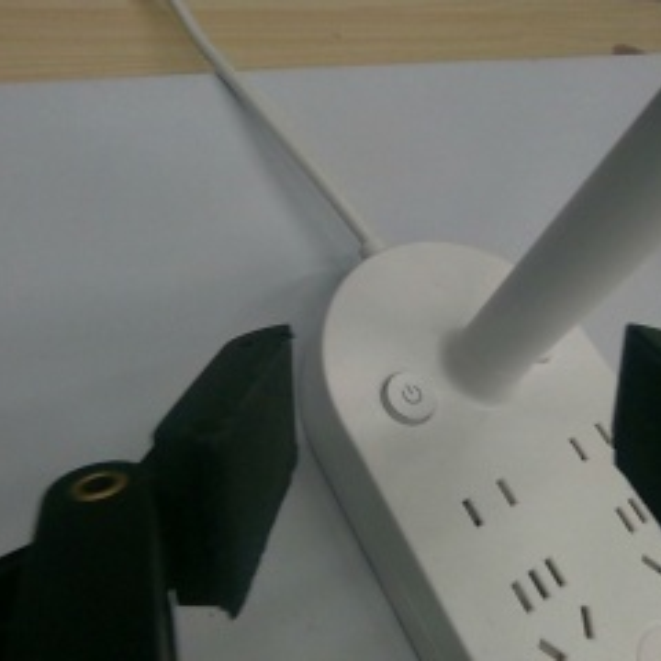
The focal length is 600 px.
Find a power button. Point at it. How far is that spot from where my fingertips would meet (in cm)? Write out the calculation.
Where the fingertips would meet: pixel (453, 370), depth ≈ 11.4 cm
Power button: pixel (411, 400), depth ≈ 17.1 cm
Forward = object depth - fingertip depth = 17.1 - 11.4 = 5.7 cm
Right of the fingertips ≈ -0.7 cm
Down from the fingertips ≈ 1.2 cm
Distance = √(forward² + right² + down²) = √(5.7² + (-0.7)² + 1.2²) = 5.9 cm
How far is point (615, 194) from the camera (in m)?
0.12
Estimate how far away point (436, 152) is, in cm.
28.4
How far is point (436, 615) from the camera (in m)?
0.15
